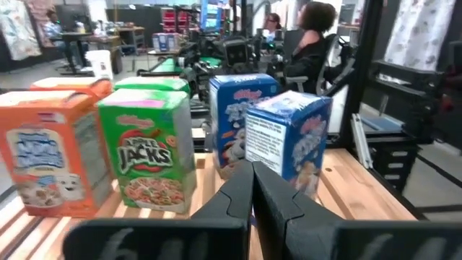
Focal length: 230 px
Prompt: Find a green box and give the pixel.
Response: (148, 147)

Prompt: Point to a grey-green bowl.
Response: No grey-green bowl in this image

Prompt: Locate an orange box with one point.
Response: (53, 156)

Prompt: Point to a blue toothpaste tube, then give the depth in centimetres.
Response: Not in frame

